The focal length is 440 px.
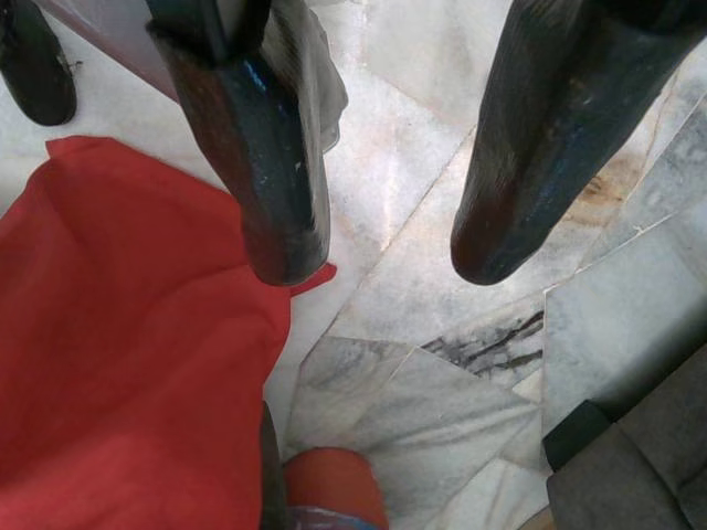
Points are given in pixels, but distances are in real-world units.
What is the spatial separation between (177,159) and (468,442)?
27.48 inches

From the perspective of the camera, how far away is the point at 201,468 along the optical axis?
31.7 cm

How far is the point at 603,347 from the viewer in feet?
2.453

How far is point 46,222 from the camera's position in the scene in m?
0.396

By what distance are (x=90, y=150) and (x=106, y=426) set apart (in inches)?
14.65

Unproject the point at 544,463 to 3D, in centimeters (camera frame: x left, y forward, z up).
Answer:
(-37.8, 86.1, -38.6)

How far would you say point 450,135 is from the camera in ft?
1.884

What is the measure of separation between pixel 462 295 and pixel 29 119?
2.056 ft

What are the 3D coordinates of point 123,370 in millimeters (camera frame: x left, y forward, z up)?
(172, 323, -75)

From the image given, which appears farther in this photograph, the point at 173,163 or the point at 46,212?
the point at 173,163

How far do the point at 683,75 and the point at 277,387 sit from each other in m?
0.745

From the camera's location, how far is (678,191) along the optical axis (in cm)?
63.6

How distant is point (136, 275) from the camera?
1.361ft

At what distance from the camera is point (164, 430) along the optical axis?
31.1 cm

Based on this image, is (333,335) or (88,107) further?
(333,335)

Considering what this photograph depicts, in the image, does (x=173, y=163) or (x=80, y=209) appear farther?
(x=173, y=163)

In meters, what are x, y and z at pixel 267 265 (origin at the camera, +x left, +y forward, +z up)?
(0.018, 0.089, 0.001)

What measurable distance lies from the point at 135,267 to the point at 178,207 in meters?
0.129

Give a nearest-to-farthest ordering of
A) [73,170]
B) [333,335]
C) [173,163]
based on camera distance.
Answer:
[73,170]
[173,163]
[333,335]

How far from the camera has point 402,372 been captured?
74.1cm

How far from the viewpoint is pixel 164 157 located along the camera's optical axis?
55.6 centimetres

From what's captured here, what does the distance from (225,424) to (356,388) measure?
0.408 m

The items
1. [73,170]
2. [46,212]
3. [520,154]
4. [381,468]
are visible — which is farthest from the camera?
[381,468]
